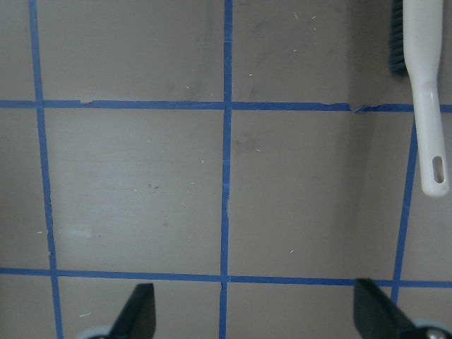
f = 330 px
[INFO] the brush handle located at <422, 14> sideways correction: 18.8 cm right
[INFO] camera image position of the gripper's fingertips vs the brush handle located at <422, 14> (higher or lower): lower
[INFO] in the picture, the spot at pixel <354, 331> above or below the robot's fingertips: below
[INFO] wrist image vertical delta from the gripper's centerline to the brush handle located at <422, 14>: 20.0 cm up
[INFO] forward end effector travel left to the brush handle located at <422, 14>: 19.9 cm
